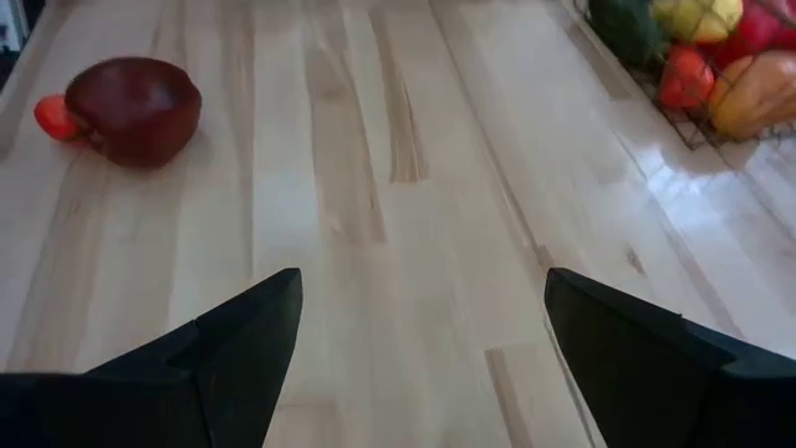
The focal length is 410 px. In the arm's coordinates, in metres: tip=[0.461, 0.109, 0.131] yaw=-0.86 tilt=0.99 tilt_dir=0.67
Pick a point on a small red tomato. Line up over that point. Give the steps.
Small red tomato: pixel (51, 112)
Where the gripper would land: (399, 401)
Gap right in the picture ≈ -0.236 m
Gap up in the picture ≈ 0.165 m
Picture right, in the arm's axes = (cos(yaw), sin(yaw)) = (cos(-0.86), sin(-0.86)) = (0.652, -0.758)
Picture up, in the arm's axes = (-sin(yaw), cos(yaw)) = (0.758, 0.652)
Move = gap right * picture right + gap up * picture up = -0.236 * (0.652, -0.758) + 0.165 * (0.758, 0.652) = (-0.029, 0.286) m
Goal = tip + move = (0.461, 0.109) + (-0.029, 0.286) = (0.432, 0.395) m
Distance to move = sqrt((-0.029)^2 + 0.286^2) = 0.287 m
Lined up before moving (within 0.02 m)? 0.287 >= 0.02, so no
